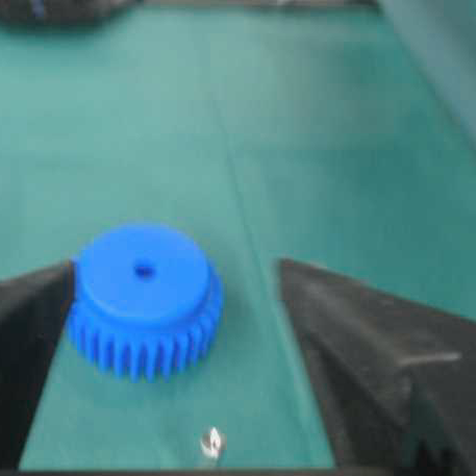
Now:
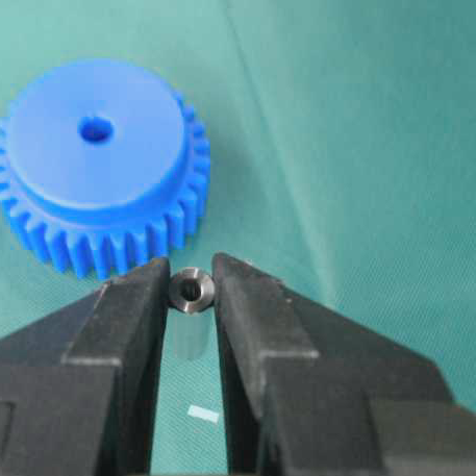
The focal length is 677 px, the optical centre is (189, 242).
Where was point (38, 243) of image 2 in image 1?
[92, 345]
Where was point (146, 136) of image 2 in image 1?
[179, 276]
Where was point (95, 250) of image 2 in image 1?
[135, 351]
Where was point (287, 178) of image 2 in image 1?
[278, 323]
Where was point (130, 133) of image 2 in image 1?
[169, 273]
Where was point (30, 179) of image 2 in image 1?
[96, 295]
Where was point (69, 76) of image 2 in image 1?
[128, 233]
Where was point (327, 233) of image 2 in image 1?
[306, 364]
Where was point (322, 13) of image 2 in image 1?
[308, 215]
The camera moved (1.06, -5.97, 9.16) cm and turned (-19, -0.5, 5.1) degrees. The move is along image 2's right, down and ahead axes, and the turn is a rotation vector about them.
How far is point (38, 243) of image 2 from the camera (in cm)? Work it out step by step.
In image 1: (92, 345)
Lens distortion: small
Corrected for the turn = (92, 345) rotated by (19, 0.5, -5.1) degrees = (97, 127)
Parallax in y = 127 - 243 = -116 px
Pixels from centre = 127 - 242 = -115 px
Depth = (focal length × move down - pixels from centre × move ahead) / parallax = (677 × (-5.97) - (-115) × 9.16) / (-116) = (-4041.69 - (-1053.4)) / (-116) = -2988.29 / (-116) = 25.8 cm
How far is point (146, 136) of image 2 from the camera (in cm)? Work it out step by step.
In image 1: (179, 276)
Lens distortion: small
Corrected for the turn = (179, 276) rotated by (19, 0.5, -5.1) degrees = (178, 47)
Parallax in y = 47 - 136 = -89 px
Pixels from centre = 47 - 242 = -195 px
Depth = (focal length × move down - pixels from centre × move ahead) / parallax = (677 × (-5.97) - (-195) × 9.16) / (-89) = (-4041.69 - (-1786.2)) / (-89) = -2255.49 / (-89) = 25.3 cm
